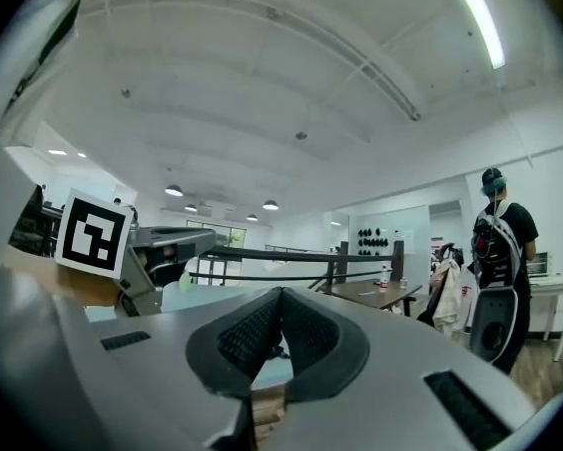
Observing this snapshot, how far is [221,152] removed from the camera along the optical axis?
3.990m

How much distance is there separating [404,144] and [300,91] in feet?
6.976

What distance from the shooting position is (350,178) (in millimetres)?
3346

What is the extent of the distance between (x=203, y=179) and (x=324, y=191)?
444.6cm

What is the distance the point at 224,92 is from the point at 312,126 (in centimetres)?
192.3

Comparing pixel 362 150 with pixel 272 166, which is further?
pixel 272 166

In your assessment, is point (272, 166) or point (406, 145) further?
point (272, 166)

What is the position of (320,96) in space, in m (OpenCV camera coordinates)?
(0.680, -2.240, 2.062)

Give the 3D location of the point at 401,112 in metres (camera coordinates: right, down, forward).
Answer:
(2.054, -1.900, 1.738)

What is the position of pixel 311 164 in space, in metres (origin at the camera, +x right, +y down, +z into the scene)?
(0.917, -1.836, 4.277)

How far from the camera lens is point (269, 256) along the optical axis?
1316 mm

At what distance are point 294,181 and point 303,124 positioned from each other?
2.598 metres

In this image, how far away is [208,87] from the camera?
1.969 metres

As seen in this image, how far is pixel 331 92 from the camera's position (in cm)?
194.2

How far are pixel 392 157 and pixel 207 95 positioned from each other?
12.454 feet

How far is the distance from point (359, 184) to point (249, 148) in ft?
9.853

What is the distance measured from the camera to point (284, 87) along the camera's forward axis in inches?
77.95

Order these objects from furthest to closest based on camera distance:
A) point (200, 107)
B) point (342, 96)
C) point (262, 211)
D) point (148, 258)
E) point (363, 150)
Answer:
point (262, 211), point (363, 150), point (200, 107), point (342, 96), point (148, 258)

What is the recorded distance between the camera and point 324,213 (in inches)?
179.40

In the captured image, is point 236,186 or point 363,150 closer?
point 363,150

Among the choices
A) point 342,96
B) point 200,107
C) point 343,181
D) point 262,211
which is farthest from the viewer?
point 262,211

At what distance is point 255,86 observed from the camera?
199.2 cm

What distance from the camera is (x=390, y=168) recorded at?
240.8cm
